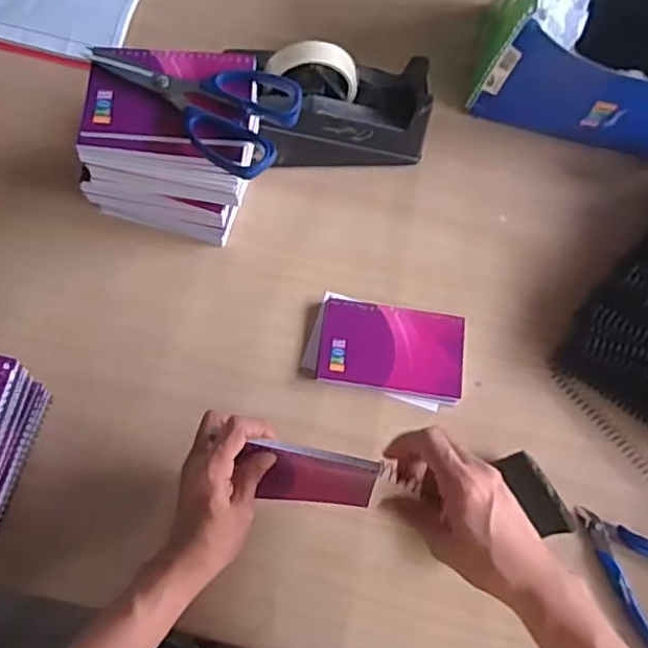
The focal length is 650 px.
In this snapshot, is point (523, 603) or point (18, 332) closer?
point (523, 603)

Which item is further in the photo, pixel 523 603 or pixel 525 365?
pixel 525 365

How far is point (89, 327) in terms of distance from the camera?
59.3cm

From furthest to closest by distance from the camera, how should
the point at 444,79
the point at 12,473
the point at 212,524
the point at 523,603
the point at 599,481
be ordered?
the point at 444,79 > the point at 599,481 > the point at 12,473 > the point at 212,524 > the point at 523,603

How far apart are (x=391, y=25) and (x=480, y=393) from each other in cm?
46.2

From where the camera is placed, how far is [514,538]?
17.31 inches

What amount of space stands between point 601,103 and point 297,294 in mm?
338

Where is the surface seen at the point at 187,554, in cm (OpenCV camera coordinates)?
(-9.9, 16.5, 46.4)

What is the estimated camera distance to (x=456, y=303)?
2.152 feet

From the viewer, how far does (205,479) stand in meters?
0.48

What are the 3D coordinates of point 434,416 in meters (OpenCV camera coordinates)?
(0.099, 0.085, 0.618)

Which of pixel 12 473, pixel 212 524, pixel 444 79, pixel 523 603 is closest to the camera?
pixel 523 603

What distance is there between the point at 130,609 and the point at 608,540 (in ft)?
1.36

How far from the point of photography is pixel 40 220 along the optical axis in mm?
624

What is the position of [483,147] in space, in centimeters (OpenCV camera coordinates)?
(16.7, -18.8, 71.9)

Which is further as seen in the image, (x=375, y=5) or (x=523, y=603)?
(x=375, y=5)

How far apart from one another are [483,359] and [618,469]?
15.1cm

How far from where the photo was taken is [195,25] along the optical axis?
2.513 ft

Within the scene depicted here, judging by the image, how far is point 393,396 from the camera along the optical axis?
61.7 cm

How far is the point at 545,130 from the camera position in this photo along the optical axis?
0.72 m

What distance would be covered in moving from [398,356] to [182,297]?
212 mm

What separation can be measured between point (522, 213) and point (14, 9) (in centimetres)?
60.9

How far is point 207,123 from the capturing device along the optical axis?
19.41 inches
